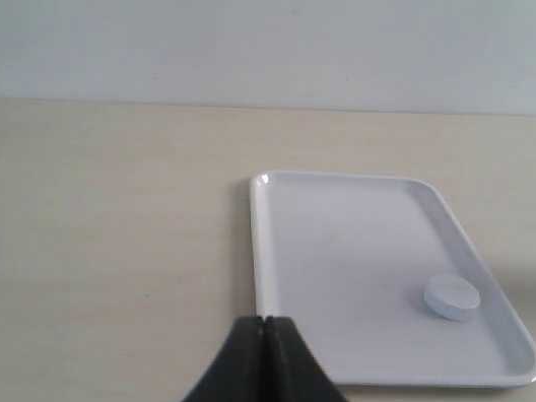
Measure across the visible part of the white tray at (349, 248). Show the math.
True size ≈ 19.2 cm
Edge pixels: (254, 276), (495, 282)
Size in the image = sqrt((495 - 254)^2 + (282 - 276)^2) = 241 px
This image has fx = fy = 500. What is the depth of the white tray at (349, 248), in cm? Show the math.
Distance = focal length * true size / size in the image = 500 * 19.2 / 241 = 39.8 cm
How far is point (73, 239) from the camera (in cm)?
40.3
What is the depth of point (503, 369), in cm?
33.6
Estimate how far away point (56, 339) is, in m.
0.320
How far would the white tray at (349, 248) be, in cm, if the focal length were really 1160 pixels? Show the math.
Distance = focal length * true size / size in the image = 1160 * 19.2 / 241 = 92.4 cm
